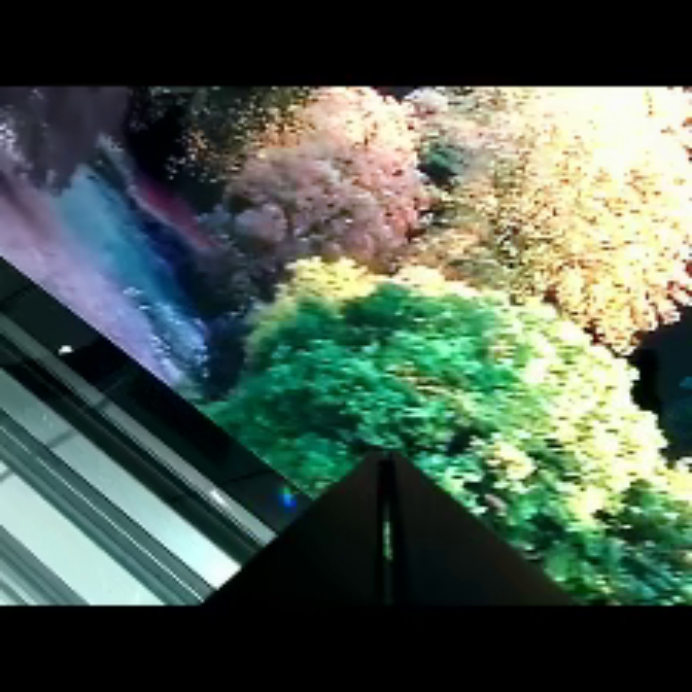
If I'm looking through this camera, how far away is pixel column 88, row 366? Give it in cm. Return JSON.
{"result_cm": 42.6}
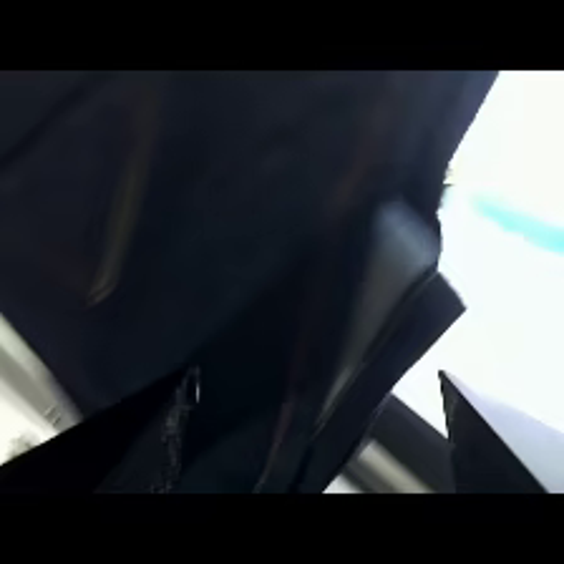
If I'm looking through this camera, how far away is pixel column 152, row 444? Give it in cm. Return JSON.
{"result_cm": 13.3}
